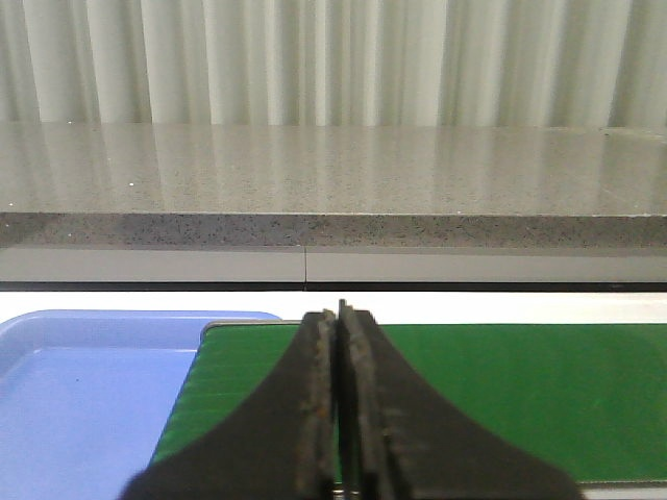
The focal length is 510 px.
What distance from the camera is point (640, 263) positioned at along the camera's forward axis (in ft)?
1.904

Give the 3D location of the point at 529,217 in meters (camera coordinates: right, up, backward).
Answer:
(0.212, 0.010, -0.556)

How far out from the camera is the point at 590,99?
1.025 meters

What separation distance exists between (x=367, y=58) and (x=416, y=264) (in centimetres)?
56.0

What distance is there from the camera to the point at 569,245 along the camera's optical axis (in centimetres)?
56.9

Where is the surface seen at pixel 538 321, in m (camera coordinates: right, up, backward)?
(0.211, -0.098, -0.531)

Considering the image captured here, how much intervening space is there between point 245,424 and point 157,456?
0.240 meters

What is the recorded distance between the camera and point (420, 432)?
0.228 feet

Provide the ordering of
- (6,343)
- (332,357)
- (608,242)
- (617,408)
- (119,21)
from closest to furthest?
(332,357)
(617,408)
(6,343)
(608,242)
(119,21)

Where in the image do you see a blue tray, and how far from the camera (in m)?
[84,396], 0.414 m

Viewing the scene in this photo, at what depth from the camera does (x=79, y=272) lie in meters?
0.591

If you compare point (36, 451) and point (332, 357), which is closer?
point (332, 357)

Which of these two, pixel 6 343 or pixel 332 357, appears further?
pixel 6 343

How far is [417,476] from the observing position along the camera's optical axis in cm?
5.9

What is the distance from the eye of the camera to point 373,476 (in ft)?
0.233

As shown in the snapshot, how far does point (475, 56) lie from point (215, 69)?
0.518 meters

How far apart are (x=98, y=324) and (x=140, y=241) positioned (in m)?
0.123

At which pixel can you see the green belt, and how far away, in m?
(521, 384), 0.327 m

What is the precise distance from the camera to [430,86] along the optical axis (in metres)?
1.020
